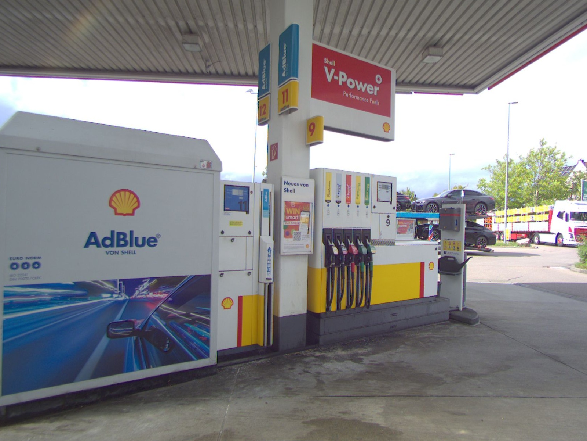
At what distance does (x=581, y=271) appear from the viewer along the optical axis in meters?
13.1

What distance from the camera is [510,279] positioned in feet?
36.1

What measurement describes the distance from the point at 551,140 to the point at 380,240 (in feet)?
224

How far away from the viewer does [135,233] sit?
320 centimetres

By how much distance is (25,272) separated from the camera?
2.80 m

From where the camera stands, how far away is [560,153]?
57.2m

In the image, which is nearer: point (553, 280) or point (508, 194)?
point (553, 280)

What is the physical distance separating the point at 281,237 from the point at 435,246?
285 centimetres

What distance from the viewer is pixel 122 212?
10.3 ft

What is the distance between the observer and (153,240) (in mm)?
3307

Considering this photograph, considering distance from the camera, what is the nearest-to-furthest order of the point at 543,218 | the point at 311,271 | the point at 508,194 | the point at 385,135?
the point at 311,271 → the point at 385,135 → the point at 543,218 → the point at 508,194

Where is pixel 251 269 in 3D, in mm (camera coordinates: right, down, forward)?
(-468, 522, 3983)

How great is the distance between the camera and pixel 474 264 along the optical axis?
1439 centimetres

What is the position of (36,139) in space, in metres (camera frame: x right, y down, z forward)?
(-1.99, -0.60, 2.83)

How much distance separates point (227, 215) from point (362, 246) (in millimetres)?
1840

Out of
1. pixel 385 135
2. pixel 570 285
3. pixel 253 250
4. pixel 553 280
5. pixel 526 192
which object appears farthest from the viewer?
pixel 526 192

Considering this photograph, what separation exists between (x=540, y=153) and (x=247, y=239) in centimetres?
6603

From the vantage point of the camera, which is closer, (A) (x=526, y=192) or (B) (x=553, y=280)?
(B) (x=553, y=280)

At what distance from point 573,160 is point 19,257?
87353 mm

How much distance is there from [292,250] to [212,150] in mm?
1443

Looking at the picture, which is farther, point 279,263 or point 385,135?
point 385,135

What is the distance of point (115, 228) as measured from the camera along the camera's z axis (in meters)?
3.14

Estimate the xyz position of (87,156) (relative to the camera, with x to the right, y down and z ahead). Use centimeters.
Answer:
(-169, -51, 299)
